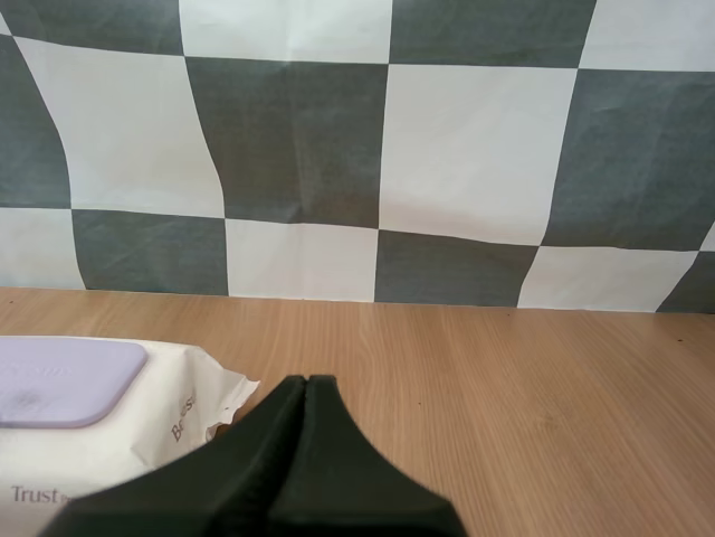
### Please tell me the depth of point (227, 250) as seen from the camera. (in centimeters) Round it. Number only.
45

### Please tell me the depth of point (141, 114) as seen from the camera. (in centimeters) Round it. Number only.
37

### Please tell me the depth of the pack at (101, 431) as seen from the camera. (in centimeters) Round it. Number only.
21

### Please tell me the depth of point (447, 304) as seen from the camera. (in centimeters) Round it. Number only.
47

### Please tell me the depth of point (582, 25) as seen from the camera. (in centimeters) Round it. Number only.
33

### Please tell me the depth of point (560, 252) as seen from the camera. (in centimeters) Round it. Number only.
43

